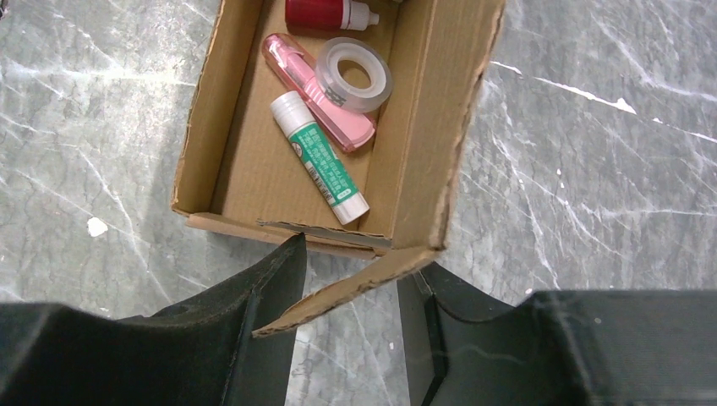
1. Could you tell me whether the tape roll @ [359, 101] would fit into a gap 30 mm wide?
no
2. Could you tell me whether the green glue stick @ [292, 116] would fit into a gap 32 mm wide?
yes
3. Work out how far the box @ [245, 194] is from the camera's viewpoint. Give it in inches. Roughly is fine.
It's about 9 in away.
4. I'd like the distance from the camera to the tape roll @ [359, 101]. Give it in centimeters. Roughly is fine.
22 cm from the camera.
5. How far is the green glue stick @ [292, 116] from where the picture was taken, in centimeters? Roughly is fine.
Around 21 cm.
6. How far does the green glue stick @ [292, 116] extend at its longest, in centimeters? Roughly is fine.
That's around 8 cm.
